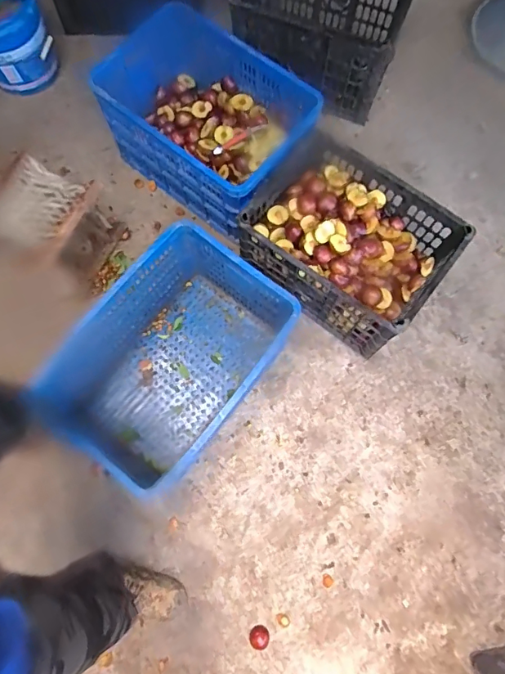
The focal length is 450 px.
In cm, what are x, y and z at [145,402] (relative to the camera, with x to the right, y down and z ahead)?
(-29.6, 18.0, 126.1)

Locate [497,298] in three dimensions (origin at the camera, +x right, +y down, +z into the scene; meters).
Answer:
(0.766, -0.119, 1.423)

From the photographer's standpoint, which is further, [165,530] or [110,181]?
[110,181]

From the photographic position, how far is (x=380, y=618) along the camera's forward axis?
116.5 cm

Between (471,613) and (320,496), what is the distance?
18.94 inches

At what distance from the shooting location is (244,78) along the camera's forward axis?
141.7 cm

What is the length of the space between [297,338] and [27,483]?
2.727 ft

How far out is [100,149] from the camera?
1837 mm

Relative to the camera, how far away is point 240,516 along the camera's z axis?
1.243m

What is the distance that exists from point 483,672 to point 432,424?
0.597 meters

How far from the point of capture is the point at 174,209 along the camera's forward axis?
4.906ft

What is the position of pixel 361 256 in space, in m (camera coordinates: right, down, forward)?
(0.297, -0.219, 1.238)

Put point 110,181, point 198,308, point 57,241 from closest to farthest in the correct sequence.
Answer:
1. point 57,241
2. point 198,308
3. point 110,181

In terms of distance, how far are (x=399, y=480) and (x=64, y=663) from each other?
3.082 feet

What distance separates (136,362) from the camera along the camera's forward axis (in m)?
1.272

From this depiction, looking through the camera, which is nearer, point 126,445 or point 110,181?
point 126,445

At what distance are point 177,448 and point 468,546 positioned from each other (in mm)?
830

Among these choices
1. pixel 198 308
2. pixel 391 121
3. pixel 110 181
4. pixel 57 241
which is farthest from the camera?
pixel 391 121

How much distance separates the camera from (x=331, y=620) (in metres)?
1.177

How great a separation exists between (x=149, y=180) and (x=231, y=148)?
1.011 ft

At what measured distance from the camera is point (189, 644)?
1.157m

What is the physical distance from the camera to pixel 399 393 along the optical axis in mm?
1329

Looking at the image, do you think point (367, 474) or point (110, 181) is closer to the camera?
point (367, 474)
